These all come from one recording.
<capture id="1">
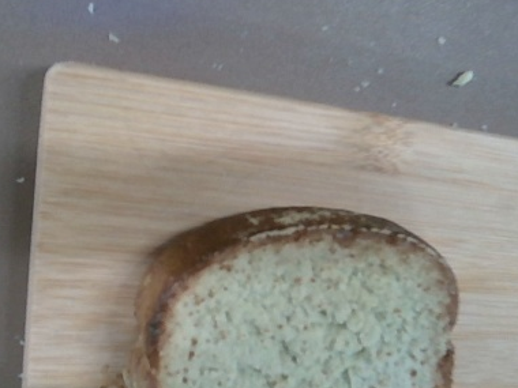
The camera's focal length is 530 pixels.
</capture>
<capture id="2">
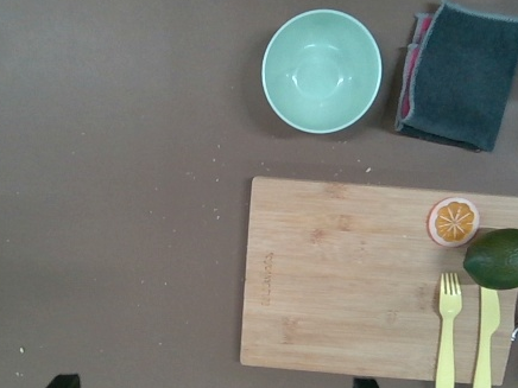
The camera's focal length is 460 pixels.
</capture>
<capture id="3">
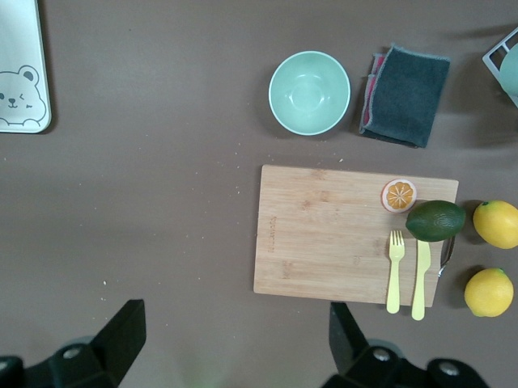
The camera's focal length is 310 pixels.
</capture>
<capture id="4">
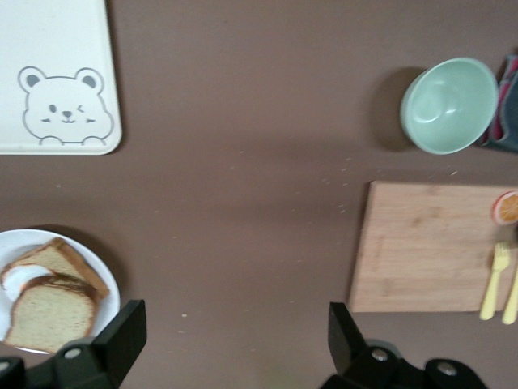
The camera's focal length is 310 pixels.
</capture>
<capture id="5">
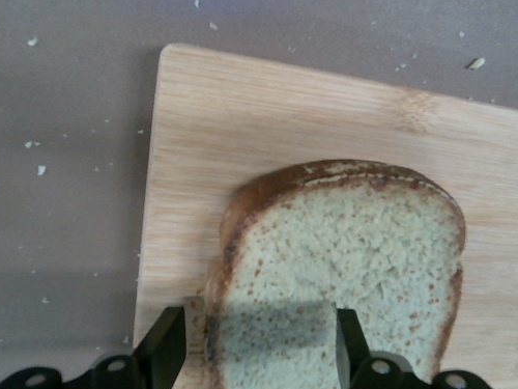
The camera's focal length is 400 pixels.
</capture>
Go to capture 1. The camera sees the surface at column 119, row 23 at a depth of 15 centimetres.
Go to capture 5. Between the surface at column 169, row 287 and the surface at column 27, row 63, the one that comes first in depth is the surface at column 27, row 63.
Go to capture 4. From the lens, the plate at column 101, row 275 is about 47 centimetres away.
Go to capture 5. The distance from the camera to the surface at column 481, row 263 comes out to 19 centimetres.
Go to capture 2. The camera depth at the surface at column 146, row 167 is 54 centimetres.
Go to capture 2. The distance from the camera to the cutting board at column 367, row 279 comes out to 54 centimetres.
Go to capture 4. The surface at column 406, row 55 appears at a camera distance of 43 centimetres.
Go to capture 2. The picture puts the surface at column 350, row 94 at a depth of 50 centimetres.
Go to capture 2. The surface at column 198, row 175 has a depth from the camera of 54 centimetres.
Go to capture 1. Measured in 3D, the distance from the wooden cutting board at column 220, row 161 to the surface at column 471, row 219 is 9 centimetres.
